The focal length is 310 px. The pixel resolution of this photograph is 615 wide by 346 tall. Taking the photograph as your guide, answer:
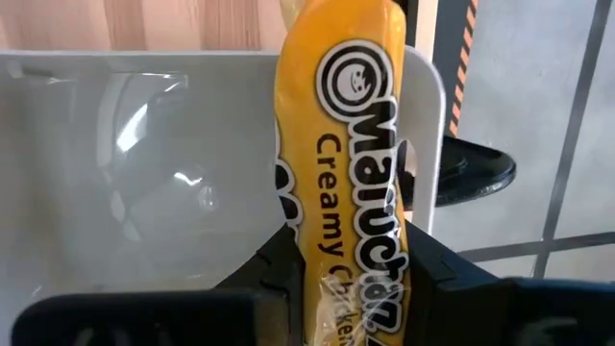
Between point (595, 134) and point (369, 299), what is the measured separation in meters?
1.860

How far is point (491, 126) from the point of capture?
1.266m

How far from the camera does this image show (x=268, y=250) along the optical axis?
7.7 cm

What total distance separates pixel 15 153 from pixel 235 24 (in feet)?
0.431

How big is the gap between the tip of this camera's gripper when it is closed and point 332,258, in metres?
0.039

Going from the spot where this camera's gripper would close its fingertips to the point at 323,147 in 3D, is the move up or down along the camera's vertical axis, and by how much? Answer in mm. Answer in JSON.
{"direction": "up", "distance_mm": 24}

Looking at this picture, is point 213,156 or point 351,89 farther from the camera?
point 213,156

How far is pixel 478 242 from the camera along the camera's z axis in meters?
1.434

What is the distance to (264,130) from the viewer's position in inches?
7.21

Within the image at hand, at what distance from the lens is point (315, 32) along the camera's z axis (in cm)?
6.0

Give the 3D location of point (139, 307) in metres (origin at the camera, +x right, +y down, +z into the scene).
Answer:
(-0.020, 0.015, 0.035)

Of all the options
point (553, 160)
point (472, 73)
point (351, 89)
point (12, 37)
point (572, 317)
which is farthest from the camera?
point (553, 160)

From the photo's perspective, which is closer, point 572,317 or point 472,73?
point 572,317

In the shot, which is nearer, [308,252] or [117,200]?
[308,252]

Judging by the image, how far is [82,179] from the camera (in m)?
0.168

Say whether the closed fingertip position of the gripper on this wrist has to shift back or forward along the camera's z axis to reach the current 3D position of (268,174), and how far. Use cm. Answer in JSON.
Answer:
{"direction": "forward", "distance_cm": 8.2}

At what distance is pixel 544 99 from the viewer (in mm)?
1289

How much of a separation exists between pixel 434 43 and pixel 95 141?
20.8 centimetres

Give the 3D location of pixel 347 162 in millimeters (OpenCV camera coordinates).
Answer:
(7, -2, 65)

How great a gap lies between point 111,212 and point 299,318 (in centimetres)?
15.1

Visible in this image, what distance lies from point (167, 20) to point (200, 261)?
0.137 m

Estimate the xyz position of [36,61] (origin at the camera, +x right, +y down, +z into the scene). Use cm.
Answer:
(-13.5, -5.4, 15.0)

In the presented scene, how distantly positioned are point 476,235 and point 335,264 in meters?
1.558

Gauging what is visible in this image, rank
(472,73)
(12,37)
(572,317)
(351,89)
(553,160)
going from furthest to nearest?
1. (553,160)
2. (472,73)
3. (12,37)
4. (351,89)
5. (572,317)

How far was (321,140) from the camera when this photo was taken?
0.064 metres

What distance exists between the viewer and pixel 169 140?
0.172 meters

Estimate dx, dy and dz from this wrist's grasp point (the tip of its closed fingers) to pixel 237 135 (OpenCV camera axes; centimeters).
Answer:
(-5.5, -4.0, 7.1)
